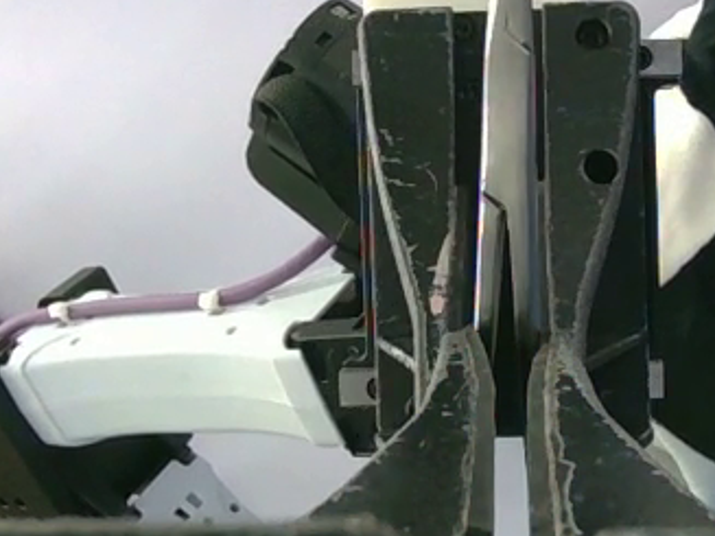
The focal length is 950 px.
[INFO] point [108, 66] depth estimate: 816 mm
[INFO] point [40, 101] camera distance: 842 mm
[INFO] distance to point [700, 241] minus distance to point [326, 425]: 149 mm
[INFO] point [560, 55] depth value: 202 mm
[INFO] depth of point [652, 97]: 219 mm
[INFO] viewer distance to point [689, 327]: 538 mm
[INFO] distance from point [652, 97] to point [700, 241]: 332 mm
